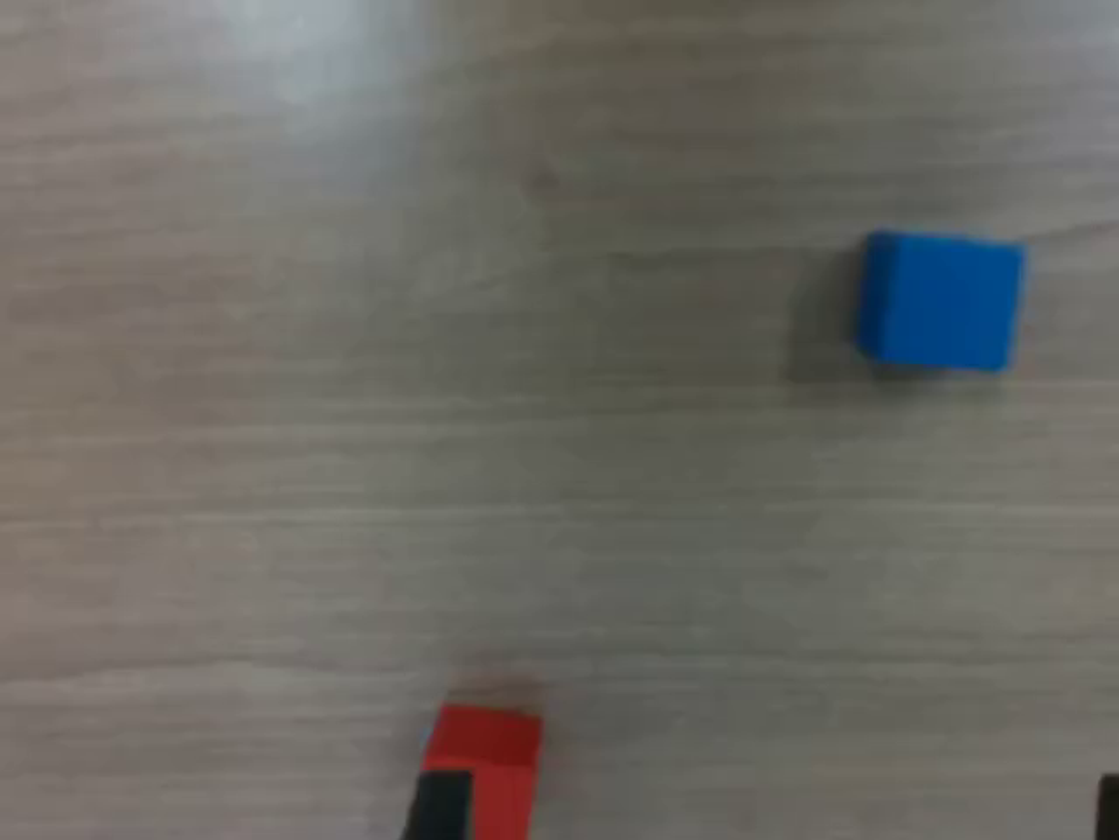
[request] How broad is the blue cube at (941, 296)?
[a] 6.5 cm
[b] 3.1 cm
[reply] [b]
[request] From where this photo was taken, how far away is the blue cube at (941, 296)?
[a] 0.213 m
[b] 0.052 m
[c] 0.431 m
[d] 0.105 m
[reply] [a]
